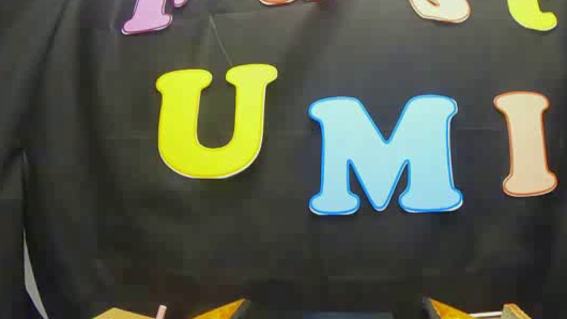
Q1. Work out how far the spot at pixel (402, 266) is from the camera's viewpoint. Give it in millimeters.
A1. 704mm, roughly.

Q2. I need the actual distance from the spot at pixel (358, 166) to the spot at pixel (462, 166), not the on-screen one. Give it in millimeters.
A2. Roughly 242mm.

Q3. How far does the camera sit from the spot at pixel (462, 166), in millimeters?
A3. The spot at pixel (462, 166) sits about 707mm away.

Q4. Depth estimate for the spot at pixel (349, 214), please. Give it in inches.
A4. 28.9in or so.

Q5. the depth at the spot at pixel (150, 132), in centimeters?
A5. Around 82.3cm.

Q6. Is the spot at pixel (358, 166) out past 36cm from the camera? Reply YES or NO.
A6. YES.

